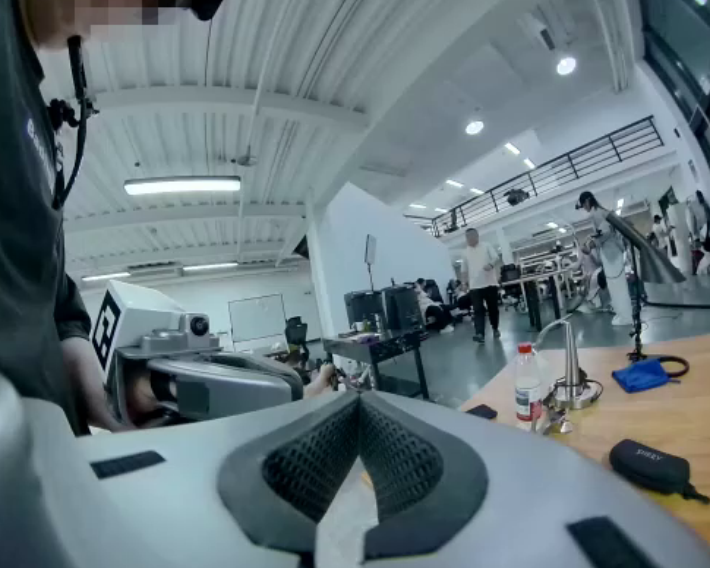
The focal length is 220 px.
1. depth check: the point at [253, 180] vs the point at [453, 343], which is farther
Depth comparison of the point at [253, 180] and the point at [453, 343]: the farther is the point at [453, 343].
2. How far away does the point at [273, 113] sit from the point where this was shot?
The distance from the camera to the point at [273, 113] comes out to 4.9 feet.
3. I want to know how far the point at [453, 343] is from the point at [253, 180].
The actual distance between the point at [453, 343] and the point at [253, 180] is close to 11.9 feet.
